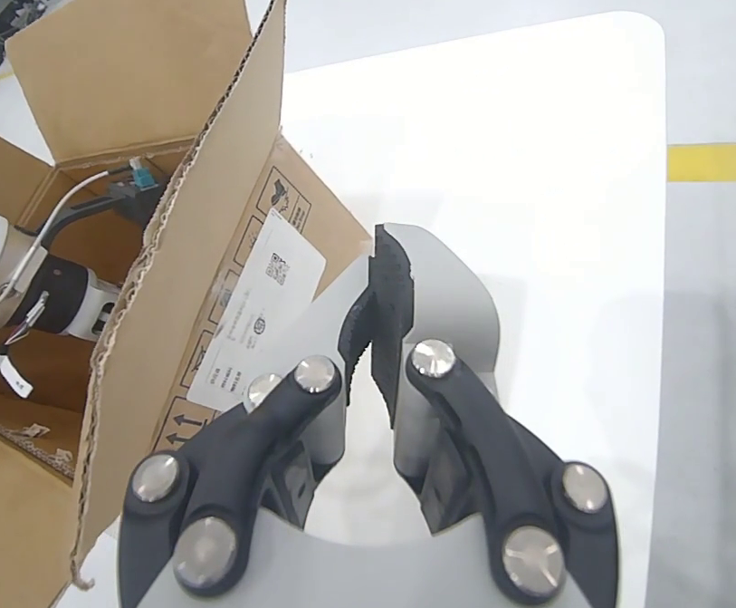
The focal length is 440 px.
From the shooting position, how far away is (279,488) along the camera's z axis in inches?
3.08

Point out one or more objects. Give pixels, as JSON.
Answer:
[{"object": "box", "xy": [42, 503]}]

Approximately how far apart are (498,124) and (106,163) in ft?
1.218

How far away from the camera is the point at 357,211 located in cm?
44.5

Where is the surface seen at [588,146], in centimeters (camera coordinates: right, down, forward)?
(18.7, -13.4, 35.1)

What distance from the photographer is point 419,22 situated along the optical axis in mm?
1511

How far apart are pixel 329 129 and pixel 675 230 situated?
78.5 cm

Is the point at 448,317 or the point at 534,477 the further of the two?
the point at 448,317

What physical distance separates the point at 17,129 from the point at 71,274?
12.047 ft

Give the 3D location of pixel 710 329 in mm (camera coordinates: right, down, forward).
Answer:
(639, 52, 781)

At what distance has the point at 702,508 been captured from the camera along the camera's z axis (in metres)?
0.699

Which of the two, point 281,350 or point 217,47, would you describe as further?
point 217,47

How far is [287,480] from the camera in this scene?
81 mm

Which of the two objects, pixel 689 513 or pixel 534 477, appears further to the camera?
pixel 689 513

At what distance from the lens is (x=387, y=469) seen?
0.336 metres

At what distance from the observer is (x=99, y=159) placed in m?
0.393

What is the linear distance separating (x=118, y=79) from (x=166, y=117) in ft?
0.175

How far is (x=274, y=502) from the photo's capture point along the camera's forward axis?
7.7 centimetres
